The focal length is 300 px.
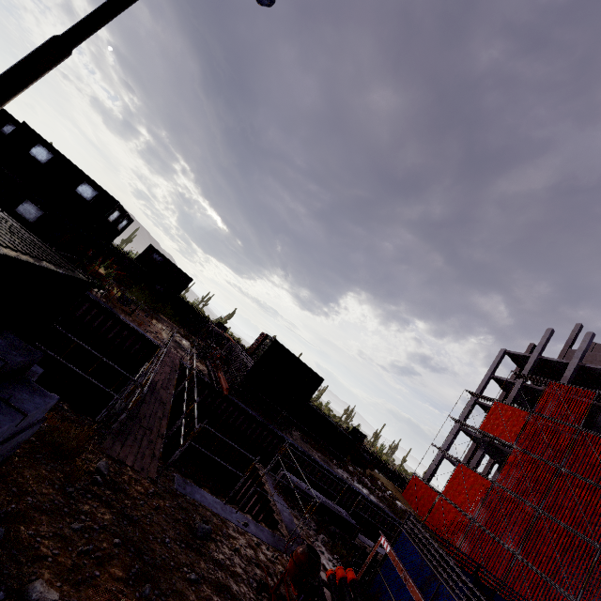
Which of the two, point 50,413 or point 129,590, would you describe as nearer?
point 129,590

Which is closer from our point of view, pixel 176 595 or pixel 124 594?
pixel 124 594

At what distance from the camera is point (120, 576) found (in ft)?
13.8

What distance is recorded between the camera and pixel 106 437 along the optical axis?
22.3 feet

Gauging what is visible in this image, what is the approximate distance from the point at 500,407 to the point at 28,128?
45926mm

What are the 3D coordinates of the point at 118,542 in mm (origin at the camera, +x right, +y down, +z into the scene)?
(-2783, 3703, 4602)

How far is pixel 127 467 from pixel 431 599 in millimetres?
6742

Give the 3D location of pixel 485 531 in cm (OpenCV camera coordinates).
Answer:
(1644, 2052, 2664)

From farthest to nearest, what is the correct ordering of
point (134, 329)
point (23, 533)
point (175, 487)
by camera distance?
1. point (134, 329)
2. point (175, 487)
3. point (23, 533)

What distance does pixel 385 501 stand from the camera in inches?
1032

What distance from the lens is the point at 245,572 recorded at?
6.02m

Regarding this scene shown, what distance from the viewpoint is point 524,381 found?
35344 mm

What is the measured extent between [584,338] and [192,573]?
4375cm

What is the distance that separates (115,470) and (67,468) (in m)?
1.00

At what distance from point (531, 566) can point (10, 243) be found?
35.9 m

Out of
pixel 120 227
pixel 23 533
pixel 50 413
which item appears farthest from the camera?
pixel 120 227

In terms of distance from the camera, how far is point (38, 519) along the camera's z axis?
4.09m

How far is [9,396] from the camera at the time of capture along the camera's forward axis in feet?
12.4

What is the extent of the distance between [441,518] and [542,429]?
13.6m

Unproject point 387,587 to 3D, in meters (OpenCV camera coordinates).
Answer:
(2.05, 6.76, 7.08)

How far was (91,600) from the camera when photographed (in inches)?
145

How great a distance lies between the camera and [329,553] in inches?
381

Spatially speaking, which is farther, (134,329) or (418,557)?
(134,329)
